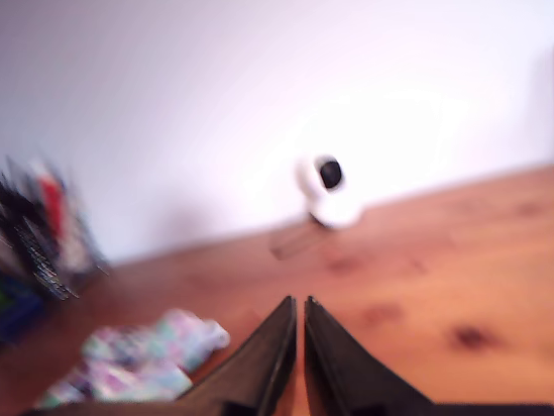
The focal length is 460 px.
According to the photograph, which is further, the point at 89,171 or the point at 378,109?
the point at 89,171

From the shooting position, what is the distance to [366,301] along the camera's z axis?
0.530m

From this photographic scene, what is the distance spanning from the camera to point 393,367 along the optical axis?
417 millimetres

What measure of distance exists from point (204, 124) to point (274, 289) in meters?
0.368

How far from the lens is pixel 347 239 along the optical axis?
27.79 inches

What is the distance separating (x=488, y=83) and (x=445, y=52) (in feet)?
0.268

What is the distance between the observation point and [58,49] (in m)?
0.858

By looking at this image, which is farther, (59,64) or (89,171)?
(89,171)

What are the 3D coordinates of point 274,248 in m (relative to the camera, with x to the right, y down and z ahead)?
(-0.003, 0.070, 0.782)

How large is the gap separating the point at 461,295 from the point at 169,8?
640 millimetres

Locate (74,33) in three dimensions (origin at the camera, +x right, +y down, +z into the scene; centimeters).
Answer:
(-36.0, -31.0, 83.6)

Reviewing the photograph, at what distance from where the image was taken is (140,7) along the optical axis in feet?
2.583

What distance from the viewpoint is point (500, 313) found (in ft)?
1.410

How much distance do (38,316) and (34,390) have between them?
30.0 centimetres

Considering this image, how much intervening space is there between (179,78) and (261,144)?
18.7 centimetres

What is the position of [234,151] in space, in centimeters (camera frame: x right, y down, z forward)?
(-7.9, -10.5, 86.3)

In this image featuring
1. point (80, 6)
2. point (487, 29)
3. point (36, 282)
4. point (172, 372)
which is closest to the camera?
point (172, 372)

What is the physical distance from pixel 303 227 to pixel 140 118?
37.2 cm

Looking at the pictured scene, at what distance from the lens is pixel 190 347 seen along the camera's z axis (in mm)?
534

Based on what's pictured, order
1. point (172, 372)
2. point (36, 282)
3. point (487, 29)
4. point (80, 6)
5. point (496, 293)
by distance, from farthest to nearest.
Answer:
1. point (36, 282)
2. point (80, 6)
3. point (487, 29)
4. point (172, 372)
5. point (496, 293)

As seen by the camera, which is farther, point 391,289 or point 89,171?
point 89,171

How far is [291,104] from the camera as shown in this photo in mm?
794

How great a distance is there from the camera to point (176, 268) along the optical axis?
34.08 inches
